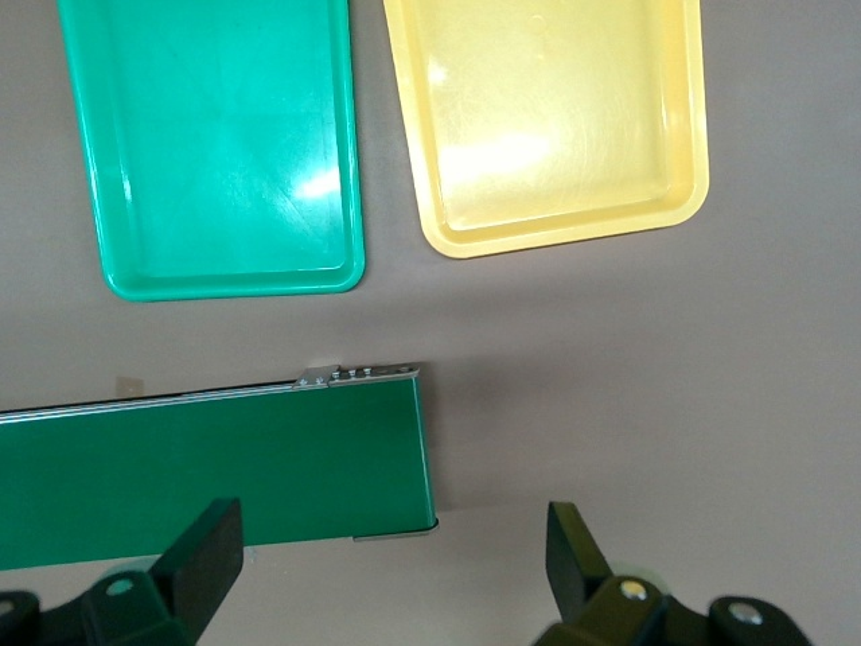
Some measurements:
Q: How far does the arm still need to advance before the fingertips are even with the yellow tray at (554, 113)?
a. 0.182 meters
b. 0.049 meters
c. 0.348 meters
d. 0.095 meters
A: c
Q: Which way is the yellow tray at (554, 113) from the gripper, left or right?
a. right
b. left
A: a
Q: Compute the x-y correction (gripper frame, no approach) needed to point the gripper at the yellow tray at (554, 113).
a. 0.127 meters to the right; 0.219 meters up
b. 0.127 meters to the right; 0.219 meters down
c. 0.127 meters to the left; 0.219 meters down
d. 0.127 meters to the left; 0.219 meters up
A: a
